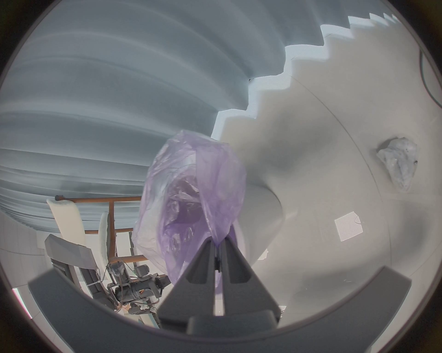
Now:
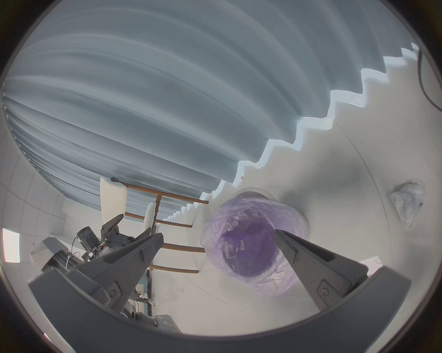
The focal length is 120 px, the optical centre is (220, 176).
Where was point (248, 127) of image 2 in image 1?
[189, 99]
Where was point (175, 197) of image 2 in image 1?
[133, 199]
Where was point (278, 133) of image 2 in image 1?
[228, 101]
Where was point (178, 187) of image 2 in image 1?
[132, 187]
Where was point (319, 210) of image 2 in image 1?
[290, 183]
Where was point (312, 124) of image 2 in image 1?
[266, 85]
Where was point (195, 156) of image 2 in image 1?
[135, 148]
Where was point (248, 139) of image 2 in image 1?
[192, 114]
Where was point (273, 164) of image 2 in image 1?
[227, 139]
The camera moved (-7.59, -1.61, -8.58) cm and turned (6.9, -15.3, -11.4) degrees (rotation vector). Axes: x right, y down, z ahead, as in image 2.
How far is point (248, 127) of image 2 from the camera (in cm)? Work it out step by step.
Same point in image 1: (189, 99)
Lens distortion: too large to triangulate
Estimated depth ≈ 51.0 cm
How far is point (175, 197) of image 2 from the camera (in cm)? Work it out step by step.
Same point in image 1: (133, 199)
Lens distortion: too large to triangulate
Estimated depth ≈ 81.3 cm
